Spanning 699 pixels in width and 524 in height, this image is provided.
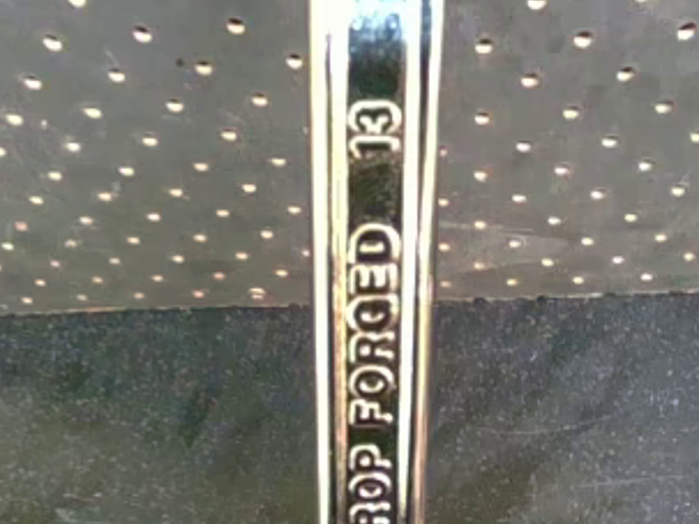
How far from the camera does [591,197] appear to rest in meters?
0.26

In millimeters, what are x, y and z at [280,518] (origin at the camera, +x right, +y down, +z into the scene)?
(-26, 98, 279)

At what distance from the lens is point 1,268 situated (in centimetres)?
30.9

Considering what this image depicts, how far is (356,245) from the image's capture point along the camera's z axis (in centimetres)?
7.1

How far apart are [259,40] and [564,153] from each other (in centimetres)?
10.0

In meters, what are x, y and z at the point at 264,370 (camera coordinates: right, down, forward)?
(-0.035, 0.046, 0.310)

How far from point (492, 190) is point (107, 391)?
0.18m

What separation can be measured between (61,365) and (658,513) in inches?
9.85

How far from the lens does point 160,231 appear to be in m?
0.28

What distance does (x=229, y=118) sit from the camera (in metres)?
0.23

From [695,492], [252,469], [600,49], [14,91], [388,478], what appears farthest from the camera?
[252,469]

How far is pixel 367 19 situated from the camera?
0.214 feet

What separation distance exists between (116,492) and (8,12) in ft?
0.60

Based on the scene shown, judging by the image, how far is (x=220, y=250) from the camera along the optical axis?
0.956 feet

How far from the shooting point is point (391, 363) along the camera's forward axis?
2.94 inches

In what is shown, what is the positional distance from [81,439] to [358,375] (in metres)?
0.27

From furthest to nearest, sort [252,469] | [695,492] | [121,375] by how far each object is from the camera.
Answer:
[121,375] > [252,469] > [695,492]

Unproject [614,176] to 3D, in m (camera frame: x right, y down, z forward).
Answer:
(0.086, -0.027, 0.245)

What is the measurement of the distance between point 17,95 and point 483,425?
19.8 centimetres

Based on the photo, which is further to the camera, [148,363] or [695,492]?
[148,363]

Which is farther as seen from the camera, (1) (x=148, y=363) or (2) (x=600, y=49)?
(1) (x=148, y=363)

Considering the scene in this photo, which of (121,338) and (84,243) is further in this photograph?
(121,338)

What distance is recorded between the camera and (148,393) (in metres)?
0.31
